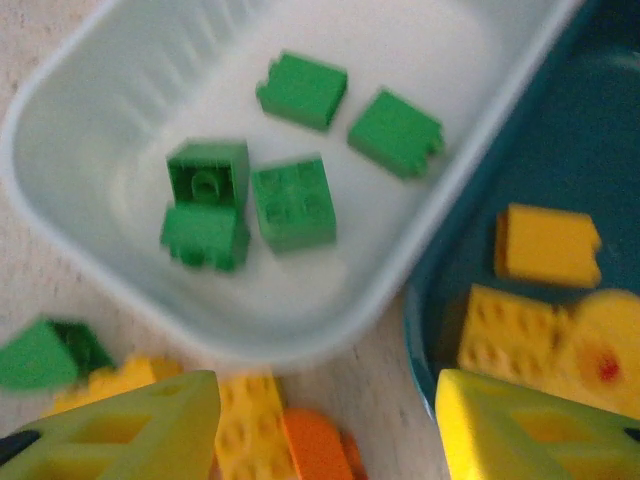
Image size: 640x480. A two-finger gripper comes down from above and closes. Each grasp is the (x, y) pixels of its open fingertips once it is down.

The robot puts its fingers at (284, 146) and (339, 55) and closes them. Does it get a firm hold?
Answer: Yes

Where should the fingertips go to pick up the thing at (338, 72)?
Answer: [[281, 136], [323, 57]]

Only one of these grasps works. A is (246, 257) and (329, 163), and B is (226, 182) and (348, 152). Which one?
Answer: A

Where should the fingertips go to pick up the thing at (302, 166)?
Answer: [[244, 229], [353, 204]]

